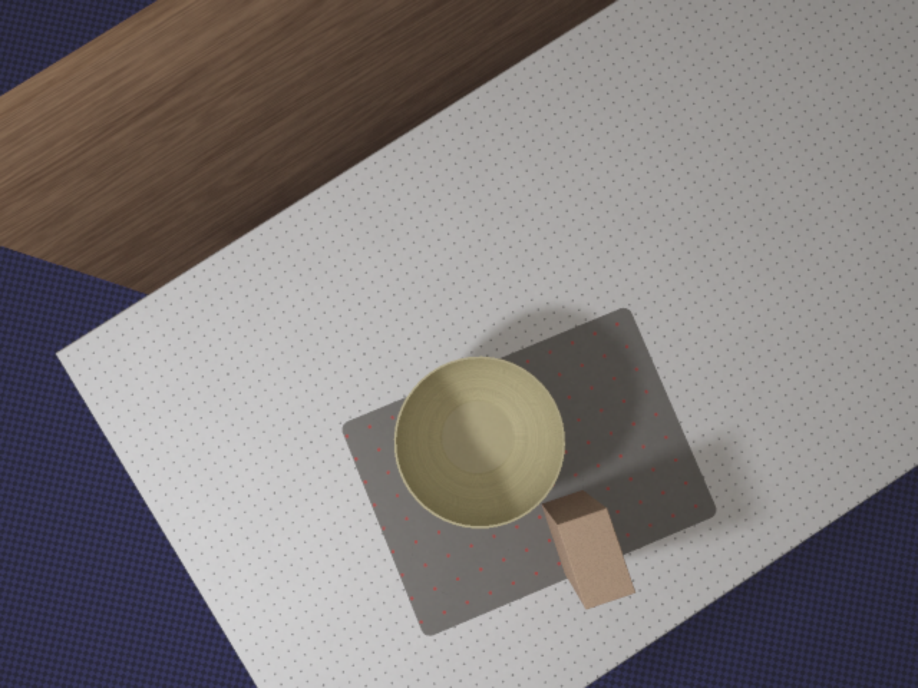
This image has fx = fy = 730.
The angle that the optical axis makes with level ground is 86°.
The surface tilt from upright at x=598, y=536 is 90°.
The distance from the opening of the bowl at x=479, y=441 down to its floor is 3 inches.
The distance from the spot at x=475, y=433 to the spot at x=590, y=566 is 8 inches.
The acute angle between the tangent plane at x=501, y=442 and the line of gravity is 90°.
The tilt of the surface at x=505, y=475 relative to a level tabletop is 41°.
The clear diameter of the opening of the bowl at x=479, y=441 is 7 inches.
